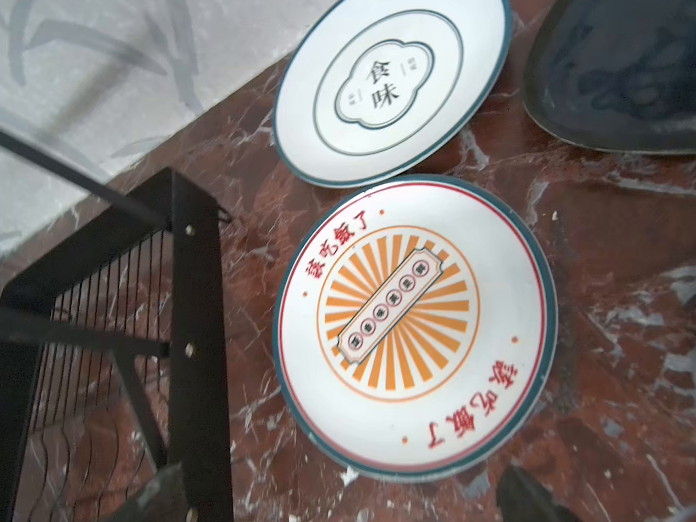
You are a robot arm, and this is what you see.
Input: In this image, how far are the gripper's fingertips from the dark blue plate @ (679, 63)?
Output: 10.4 in
